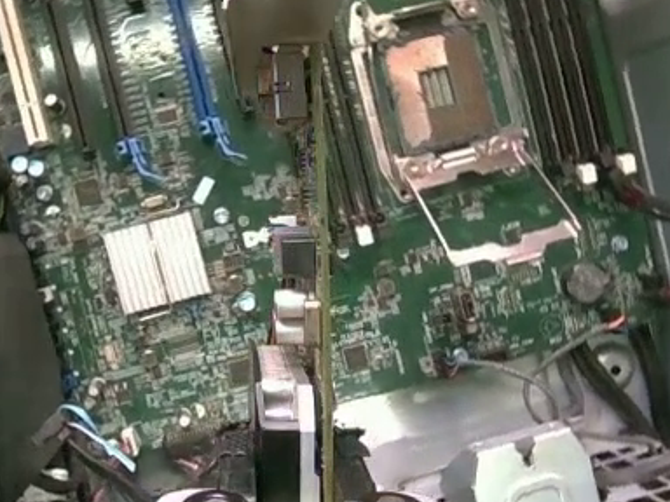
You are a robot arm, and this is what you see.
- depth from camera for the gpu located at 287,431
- roughly 13.2 cm
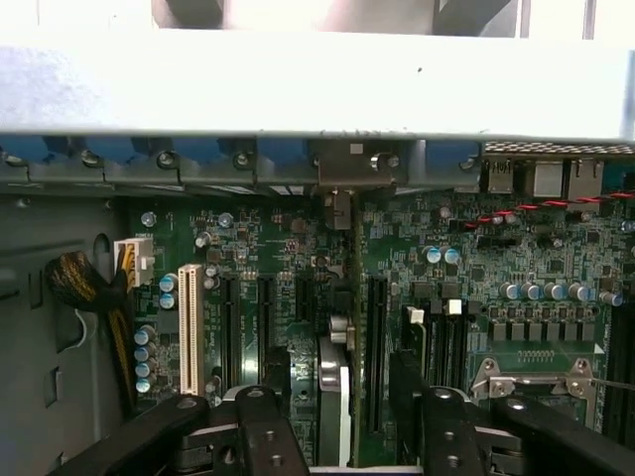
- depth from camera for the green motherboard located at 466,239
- roughly 22.1 cm
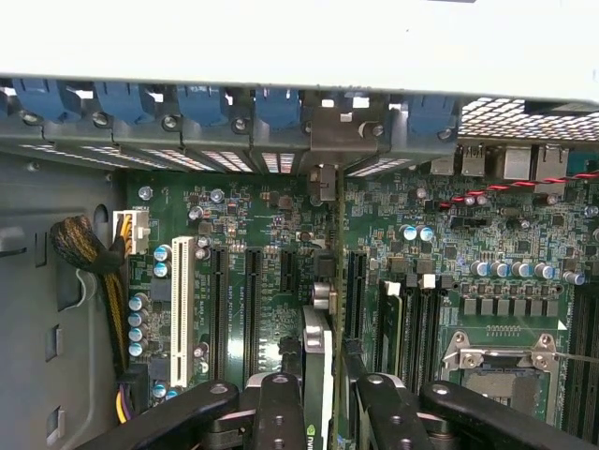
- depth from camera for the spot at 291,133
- roughly 11.0 cm
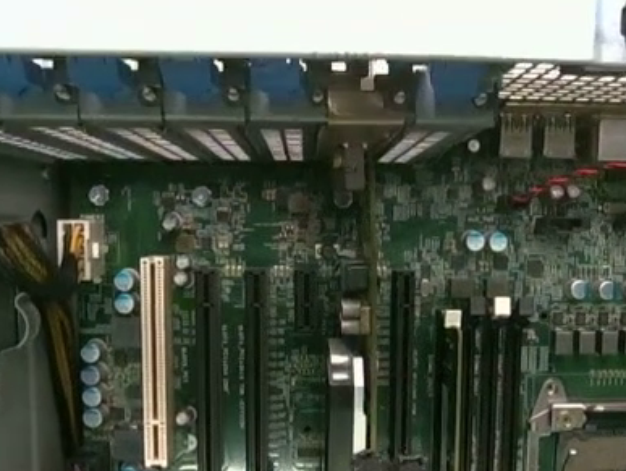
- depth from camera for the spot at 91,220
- roughly 25.5 cm
